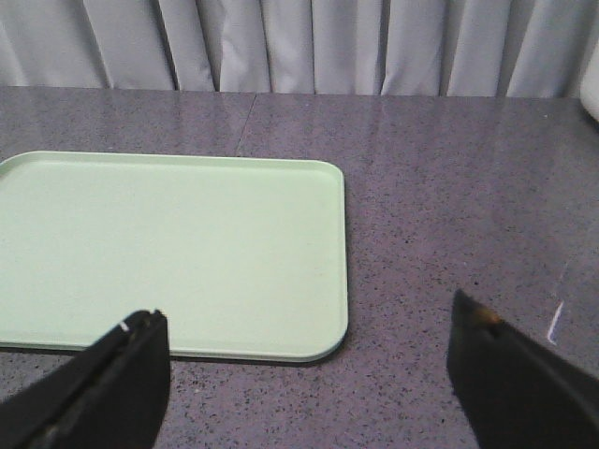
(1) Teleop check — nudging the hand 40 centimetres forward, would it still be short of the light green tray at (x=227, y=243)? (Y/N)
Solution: N
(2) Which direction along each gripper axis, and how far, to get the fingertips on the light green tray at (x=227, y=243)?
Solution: 6.7 centimetres left; 10.0 centimetres down; 28.2 centimetres forward
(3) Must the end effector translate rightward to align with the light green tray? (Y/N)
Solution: N
